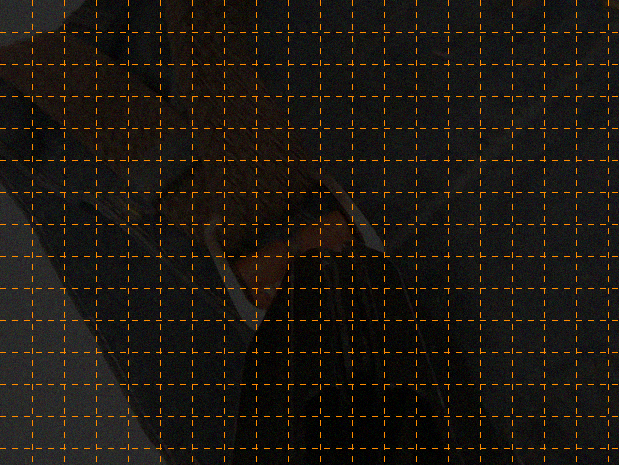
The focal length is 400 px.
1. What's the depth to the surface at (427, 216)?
122 millimeters
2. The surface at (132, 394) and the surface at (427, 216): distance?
101 millimeters
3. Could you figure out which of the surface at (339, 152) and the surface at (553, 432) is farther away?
The surface at (339, 152)
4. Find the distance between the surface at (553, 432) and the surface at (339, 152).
99 millimeters
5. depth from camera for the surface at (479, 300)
109 millimeters
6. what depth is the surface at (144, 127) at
130 millimeters
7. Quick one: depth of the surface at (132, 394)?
117 millimeters
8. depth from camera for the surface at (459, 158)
128 millimeters
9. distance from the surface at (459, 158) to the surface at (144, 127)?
103 millimeters
